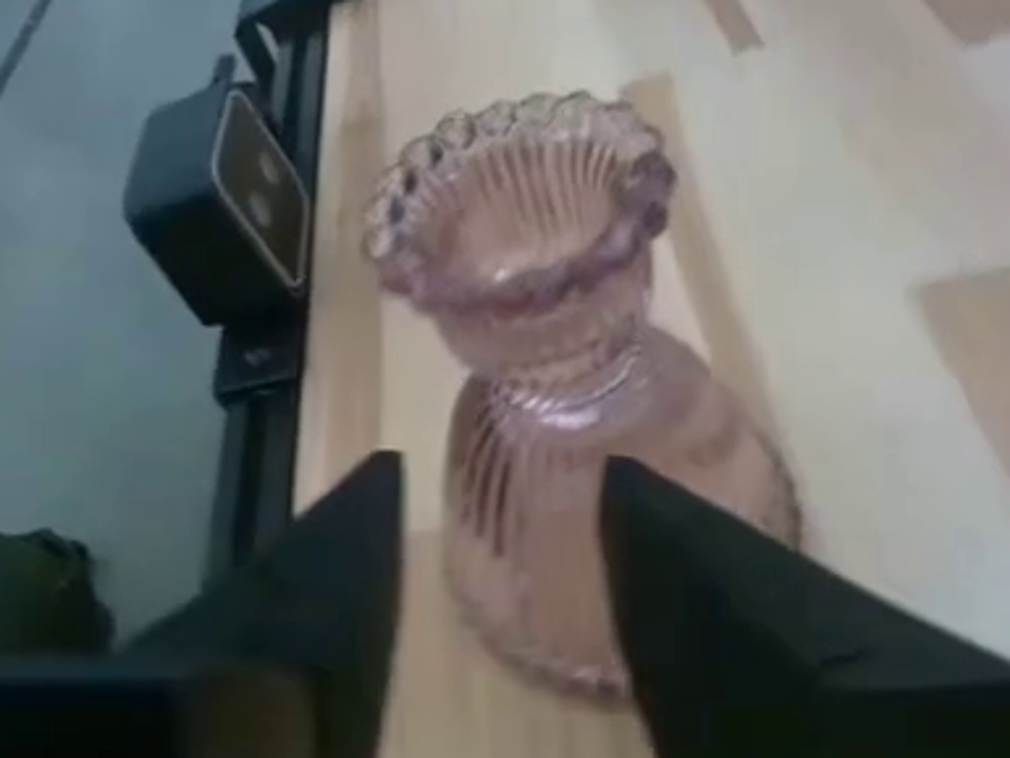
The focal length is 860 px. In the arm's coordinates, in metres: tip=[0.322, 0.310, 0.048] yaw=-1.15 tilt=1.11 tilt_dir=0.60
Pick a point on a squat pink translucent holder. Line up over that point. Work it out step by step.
Squat pink translucent holder: pixel (567, 392)
Spot straight below the gripper: (576, 617)
Offset right in the picture ≈ 0.010 m
Offset up in the picture ≈ 0.012 m
Picture right, in the arm's axes = (cos(yaw), sin(yaw)) = (cos(-1.15), sin(-1.15)) = (0.408, -0.913)
Picture up, in the arm's axes = (-sin(yaw), cos(yaw)) = (0.913, 0.408)
Move = offset right × picture right + offset up × picture up = 0.010 × (0.408, -0.913) + 0.012 × (0.913, 0.408) = (0.015, -0.004) m
Target = tip + move = (0.322, 0.310) + (0.015, -0.004) = (0.337, 0.306) m
Length of the move = √(0.015² + (-0.004)²) = 0.016 m
Lined up already (within 0.02 m)? 0.016 < 0.02, so yes
